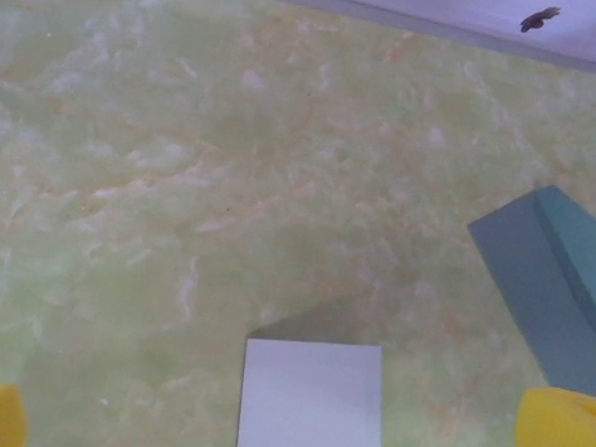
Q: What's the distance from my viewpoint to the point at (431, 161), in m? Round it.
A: 0.46 m
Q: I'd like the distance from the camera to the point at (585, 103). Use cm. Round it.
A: 61 cm
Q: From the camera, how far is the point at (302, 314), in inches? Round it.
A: 14 in
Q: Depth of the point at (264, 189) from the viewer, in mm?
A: 364 mm
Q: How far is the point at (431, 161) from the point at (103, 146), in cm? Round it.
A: 28 cm
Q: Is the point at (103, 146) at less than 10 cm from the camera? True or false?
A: False
